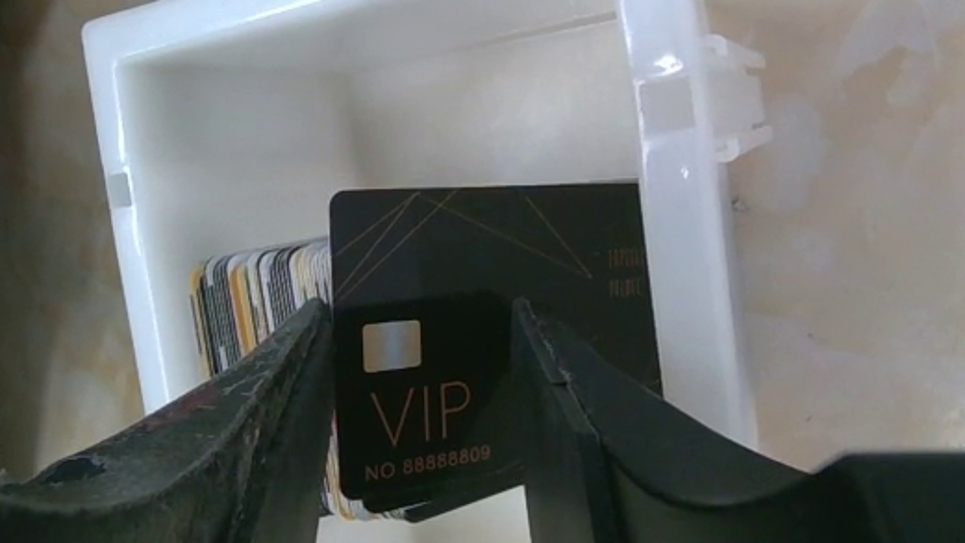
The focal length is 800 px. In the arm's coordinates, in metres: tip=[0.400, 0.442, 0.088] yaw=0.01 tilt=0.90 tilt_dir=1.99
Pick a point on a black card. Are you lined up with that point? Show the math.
Black card: at (445, 252)
Spot straight below the gripper: (427, 312)
Error right in the picture ~ 0.006 m
Error up in the picture ~ 0.012 m
Picture right, in the arm's axes = (cos(yaw), sin(yaw)) = (cos(0.01), sin(0.01)) = (1.000, 0.010)
Picture up, in the arm's axes = (-sin(yaw), cos(yaw)) = (-0.010, 1.000)
Move = error right * picture right + error up * picture up = 0.006 * (1.000, 0.010) + 0.012 * (-0.010, 1.000) = (0.006, 0.012) m
Target = tip + move = (0.400, 0.442) + (0.006, 0.012) = (0.406, 0.454) m
Distance to move = sqrt(0.006**2 + 0.012**2) = 0.013 m
Lined up (within 0.02 m)? 0.013 < 0.02, so yes
